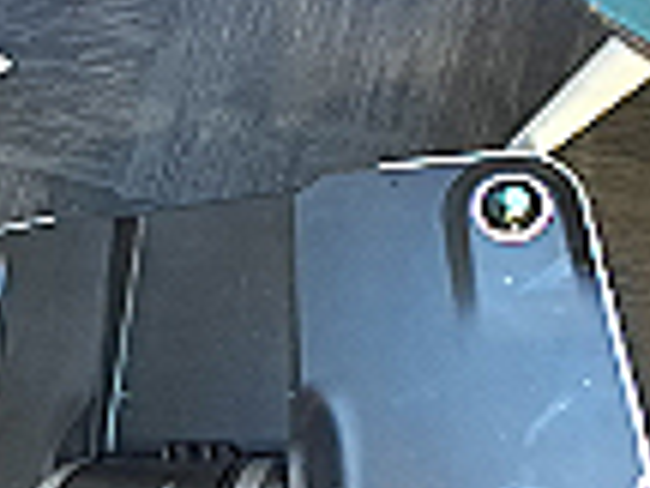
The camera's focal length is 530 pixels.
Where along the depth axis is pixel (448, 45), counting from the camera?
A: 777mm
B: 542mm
A: 777mm
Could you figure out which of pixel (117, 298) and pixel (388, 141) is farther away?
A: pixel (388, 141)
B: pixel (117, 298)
A: pixel (388, 141)
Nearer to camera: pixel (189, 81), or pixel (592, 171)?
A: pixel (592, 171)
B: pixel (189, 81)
A: pixel (592, 171)
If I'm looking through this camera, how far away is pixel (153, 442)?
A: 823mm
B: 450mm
B: 450mm
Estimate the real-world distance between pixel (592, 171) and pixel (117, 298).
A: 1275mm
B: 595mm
B: 595mm
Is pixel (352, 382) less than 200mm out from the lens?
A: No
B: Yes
A: No
